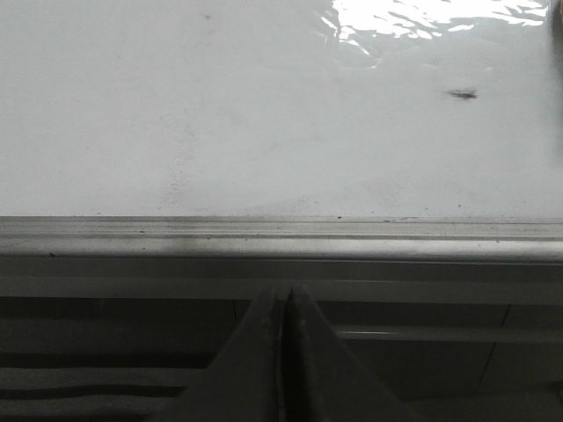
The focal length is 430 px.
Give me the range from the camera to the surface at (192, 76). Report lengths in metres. 0.220 metres
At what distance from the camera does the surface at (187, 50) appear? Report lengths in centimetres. 22.2 centimetres
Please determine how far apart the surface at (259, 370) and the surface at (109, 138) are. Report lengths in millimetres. 175 millimetres
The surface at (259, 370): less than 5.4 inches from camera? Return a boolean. true
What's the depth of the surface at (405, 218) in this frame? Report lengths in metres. 0.202 metres
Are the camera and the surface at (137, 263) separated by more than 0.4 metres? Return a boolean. false
